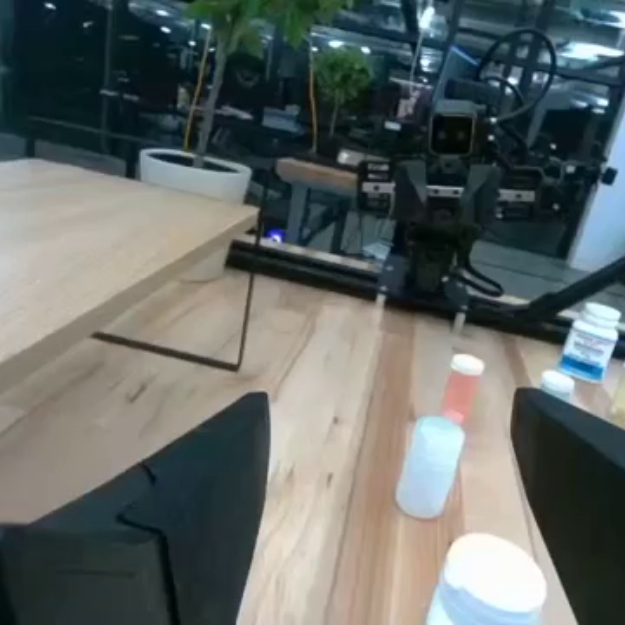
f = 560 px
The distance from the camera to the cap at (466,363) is 47 cm.
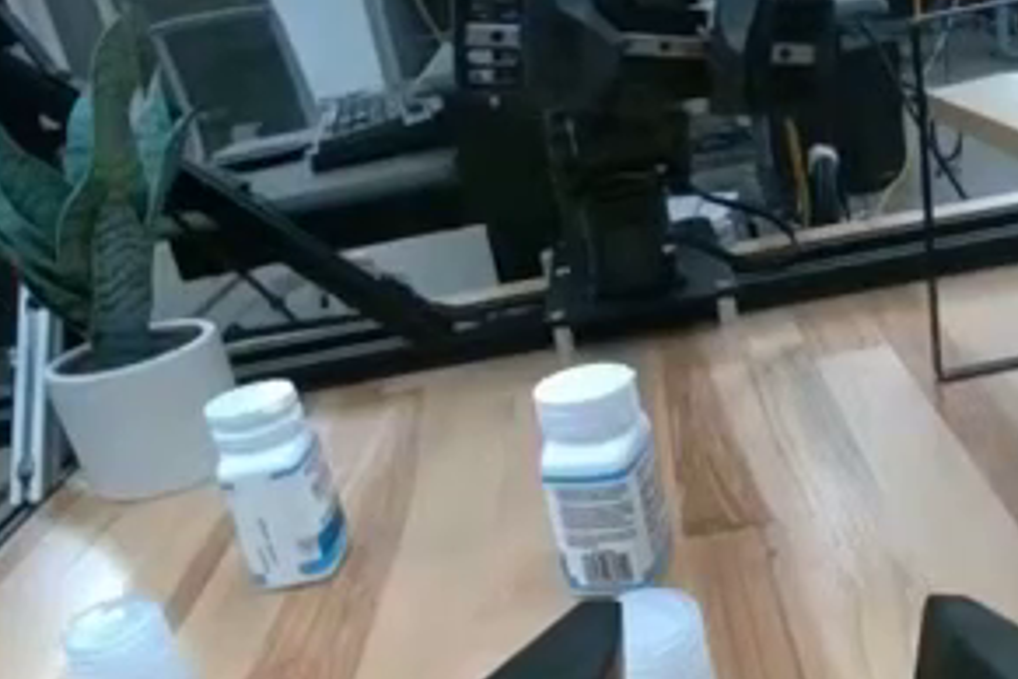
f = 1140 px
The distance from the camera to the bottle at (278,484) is 49 cm.
